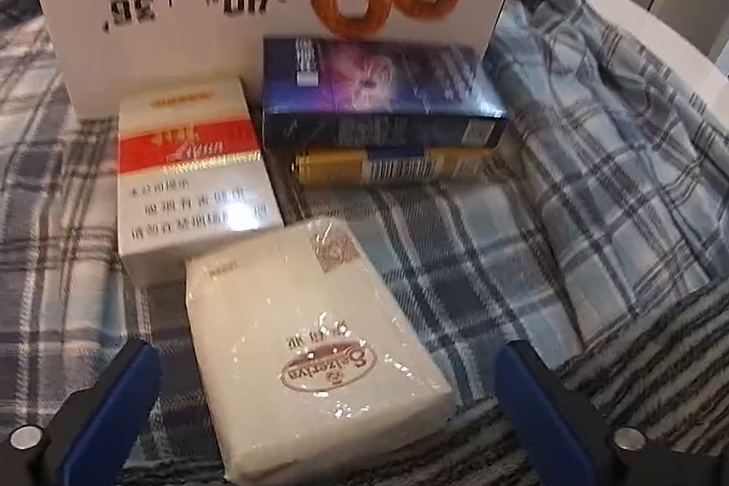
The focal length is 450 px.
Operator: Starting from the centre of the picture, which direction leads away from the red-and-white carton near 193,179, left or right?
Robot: right
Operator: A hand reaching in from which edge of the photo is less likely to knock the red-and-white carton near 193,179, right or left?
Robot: right
